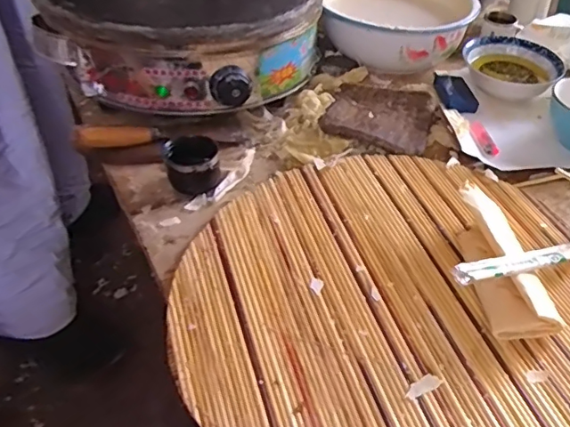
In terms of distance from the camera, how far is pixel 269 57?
740mm

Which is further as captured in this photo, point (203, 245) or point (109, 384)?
point (109, 384)

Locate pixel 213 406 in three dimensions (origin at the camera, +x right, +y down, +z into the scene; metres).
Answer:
(-0.055, 0.160, 0.446)

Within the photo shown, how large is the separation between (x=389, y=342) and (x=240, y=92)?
0.414 meters

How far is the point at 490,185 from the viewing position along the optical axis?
0.637 meters

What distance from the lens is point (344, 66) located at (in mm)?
919

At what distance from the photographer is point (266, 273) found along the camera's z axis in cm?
54.7

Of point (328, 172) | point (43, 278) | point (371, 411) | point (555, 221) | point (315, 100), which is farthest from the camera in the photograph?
point (43, 278)

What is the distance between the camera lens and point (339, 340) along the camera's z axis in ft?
1.562

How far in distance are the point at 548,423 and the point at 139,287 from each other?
976 mm

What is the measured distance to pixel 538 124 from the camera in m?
0.751

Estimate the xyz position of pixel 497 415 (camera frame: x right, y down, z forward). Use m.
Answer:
(0.178, 0.171, 0.402)

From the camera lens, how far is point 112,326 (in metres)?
1.153

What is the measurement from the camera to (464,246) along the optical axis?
1.779ft

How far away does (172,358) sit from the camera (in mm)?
487

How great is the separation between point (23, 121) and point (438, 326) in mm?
810

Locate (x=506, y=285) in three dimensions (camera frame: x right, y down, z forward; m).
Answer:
(0.223, 0.073, 0.480)

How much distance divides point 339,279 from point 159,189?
0.901 feet

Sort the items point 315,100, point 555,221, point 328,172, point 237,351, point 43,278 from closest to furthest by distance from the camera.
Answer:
point 237,351, point 555,221, point 328,172, point 315,100, point 43,278

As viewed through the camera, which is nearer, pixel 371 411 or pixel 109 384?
pixel 371 411

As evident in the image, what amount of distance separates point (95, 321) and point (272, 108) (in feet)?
2.109

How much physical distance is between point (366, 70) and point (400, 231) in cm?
38.8

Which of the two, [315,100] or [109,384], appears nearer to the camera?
[315,100]
